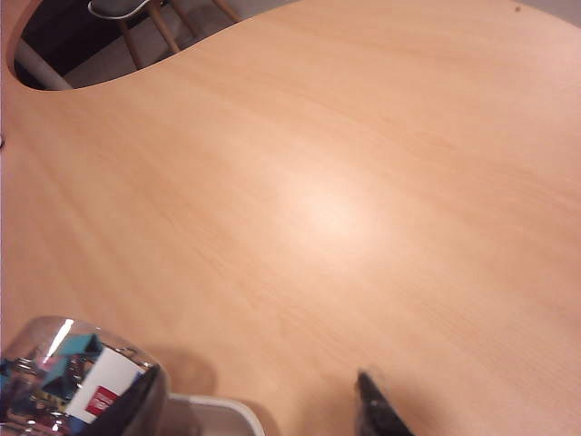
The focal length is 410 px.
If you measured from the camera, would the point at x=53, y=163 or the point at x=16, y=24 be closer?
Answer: The point at x=53, y=163.
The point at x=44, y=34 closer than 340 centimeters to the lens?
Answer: Yep.
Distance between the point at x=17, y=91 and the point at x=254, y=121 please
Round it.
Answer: Around 67 centimeters.
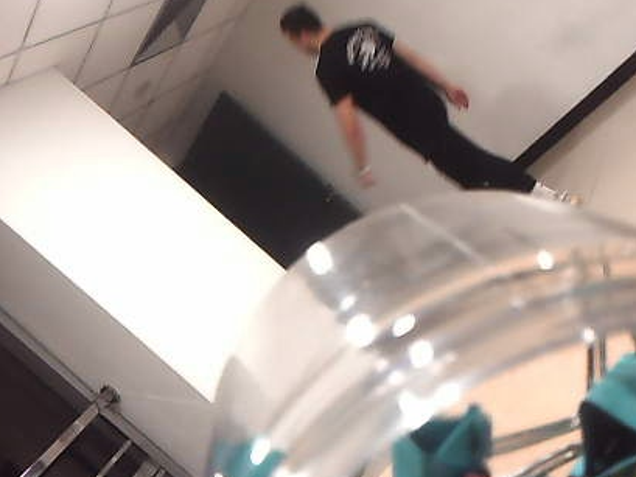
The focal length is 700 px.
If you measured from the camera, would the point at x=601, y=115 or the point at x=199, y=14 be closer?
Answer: The point at x=199, y=14.
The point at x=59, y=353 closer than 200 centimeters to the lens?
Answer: Nope.
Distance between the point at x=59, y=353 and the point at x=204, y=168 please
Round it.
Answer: Around 216 centimeters.
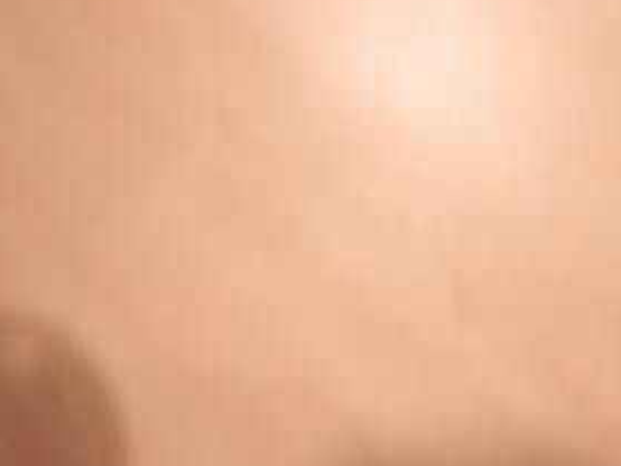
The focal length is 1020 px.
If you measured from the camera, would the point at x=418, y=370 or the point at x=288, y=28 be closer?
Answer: The point at x=418, y=370.
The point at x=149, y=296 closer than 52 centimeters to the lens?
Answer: Yep.
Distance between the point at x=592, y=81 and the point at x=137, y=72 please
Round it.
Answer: Around 17 centimeters.
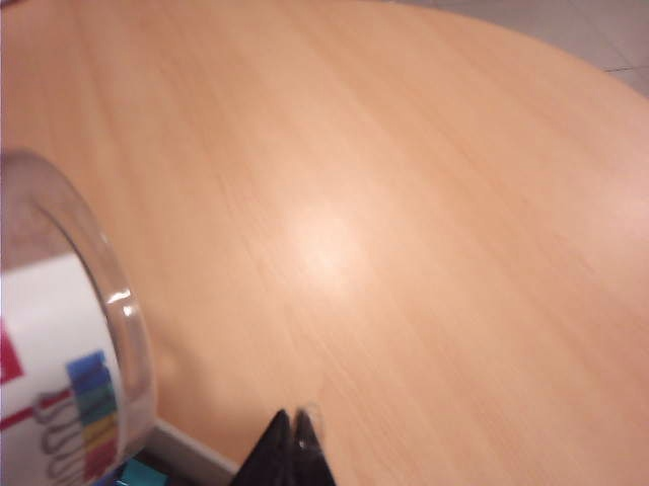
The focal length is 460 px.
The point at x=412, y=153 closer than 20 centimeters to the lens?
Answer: Nope.
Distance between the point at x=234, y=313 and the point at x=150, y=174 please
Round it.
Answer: Around 17 centimeters.
